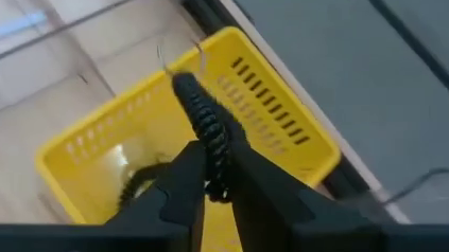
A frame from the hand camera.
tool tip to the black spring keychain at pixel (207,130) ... 0.3 in
